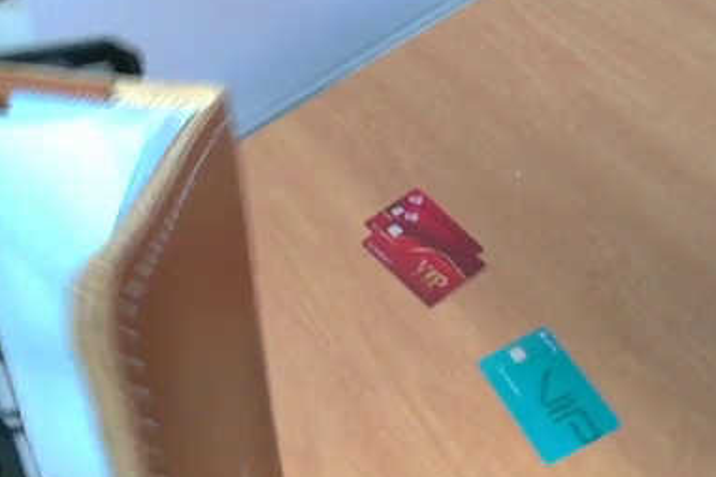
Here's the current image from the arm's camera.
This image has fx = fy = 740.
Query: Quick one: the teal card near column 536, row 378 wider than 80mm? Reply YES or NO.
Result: NO
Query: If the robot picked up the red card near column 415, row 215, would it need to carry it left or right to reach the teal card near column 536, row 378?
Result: right
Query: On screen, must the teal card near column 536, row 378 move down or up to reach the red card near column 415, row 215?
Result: up
